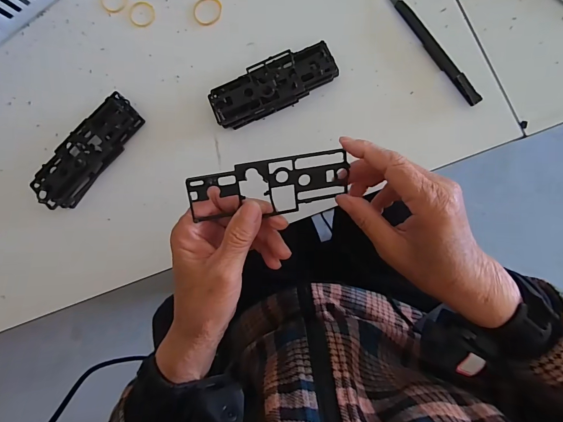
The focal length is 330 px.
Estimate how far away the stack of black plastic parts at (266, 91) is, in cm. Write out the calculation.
Edge pixels: (212, 111), (333, 57)
True size ≈ 13.2 cm
Apparent size = √((333 − 212)² + (111 − 57)²) = 133 px
Depth = focal length × true size ÷ apparent size = 330 × 13.2 ÷ 133 = 32.8 cm
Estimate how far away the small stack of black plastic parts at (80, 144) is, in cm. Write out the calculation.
Edge pixels: (128, 101), (41, 204)
True size ≈ 13.9 cm
Apparent size = √((128 − 41)² + (204 − 101)²) = 135 px
Depth = focal length × true size ÷ apparent size = 330 × 13.9 ÷ 135 = 34.0 cm
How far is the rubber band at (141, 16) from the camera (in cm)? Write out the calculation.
Edge pixels: (128, 14), (155, 14)
True size ≈ 3.0 cm
Apparent size = 155 − 128 = 27 px
Depth = focal length × true size ÷ apparent size = 330 × 3.0 ÷ 27 = 36.7 cm
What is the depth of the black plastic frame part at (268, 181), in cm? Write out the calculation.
Edge pixels: (188, 199), (348, 174)
True size ≈ 12.1 cm
Apparent size = √((348 − 188)² + (199 − 174)²) = 162 px
Depth = focal length × true size ÷ apparent size = 330 × 12.1 ÷ 162 = 24.6 cm
